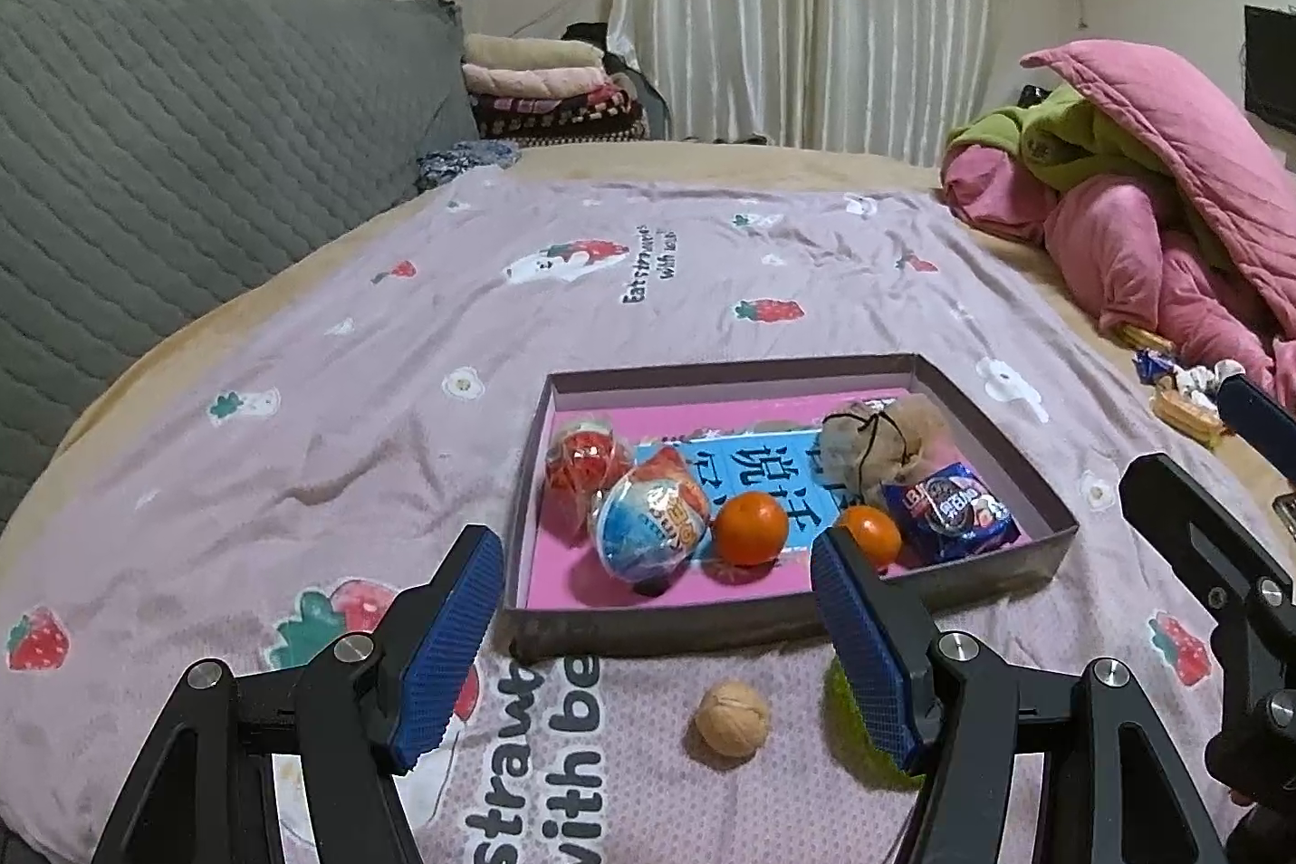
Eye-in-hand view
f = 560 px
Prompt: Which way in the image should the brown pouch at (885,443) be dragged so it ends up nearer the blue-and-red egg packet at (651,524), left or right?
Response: left

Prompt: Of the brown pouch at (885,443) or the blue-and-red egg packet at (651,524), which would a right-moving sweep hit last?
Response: the brown pouch

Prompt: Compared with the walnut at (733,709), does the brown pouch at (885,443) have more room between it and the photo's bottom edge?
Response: yes

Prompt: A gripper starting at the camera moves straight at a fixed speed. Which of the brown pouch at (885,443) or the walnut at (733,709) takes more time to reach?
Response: the brown pouch

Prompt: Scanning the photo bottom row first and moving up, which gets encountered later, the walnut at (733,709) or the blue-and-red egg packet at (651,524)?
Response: the blue-and-red egg packet

